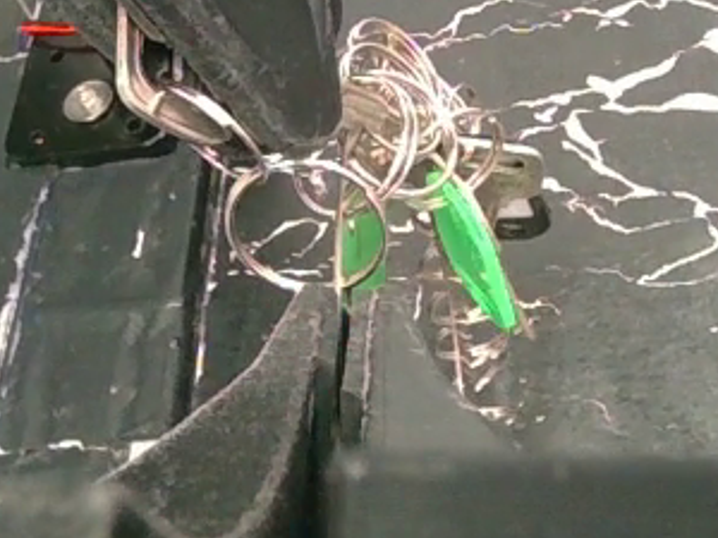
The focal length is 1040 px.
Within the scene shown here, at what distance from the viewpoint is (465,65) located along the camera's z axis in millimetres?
373

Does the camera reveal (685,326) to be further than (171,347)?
No

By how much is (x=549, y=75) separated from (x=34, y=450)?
0.21 m

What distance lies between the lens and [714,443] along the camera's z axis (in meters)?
0.29

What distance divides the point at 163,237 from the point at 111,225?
0.02m

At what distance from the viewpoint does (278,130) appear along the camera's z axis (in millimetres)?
135

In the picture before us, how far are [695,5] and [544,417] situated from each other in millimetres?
161

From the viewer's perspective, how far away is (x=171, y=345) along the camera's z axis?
0.35m

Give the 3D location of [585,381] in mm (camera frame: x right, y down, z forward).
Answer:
(67, 33, 309)

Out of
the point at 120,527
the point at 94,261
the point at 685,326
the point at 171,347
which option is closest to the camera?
the point at 120,527

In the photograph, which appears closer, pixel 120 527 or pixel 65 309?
pixel 120 527

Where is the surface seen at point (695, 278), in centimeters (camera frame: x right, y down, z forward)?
(10.3, 0.3, 31.4)

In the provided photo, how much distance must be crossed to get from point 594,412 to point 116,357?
16.0 centimetres

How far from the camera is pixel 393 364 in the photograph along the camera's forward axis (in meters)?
0.11

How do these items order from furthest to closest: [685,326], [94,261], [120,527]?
[94,261], [685,326], [120,527]

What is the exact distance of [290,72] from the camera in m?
0.14

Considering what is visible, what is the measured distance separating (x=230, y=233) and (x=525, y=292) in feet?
0.34

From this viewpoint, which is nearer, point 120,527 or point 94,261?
point 120,527

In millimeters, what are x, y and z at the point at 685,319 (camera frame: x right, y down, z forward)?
(98, 15, 309)

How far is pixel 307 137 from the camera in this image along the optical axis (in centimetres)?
13.8

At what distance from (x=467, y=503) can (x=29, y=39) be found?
43.4 cm

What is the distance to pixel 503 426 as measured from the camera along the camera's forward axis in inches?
12.18

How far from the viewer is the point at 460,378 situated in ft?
1.05
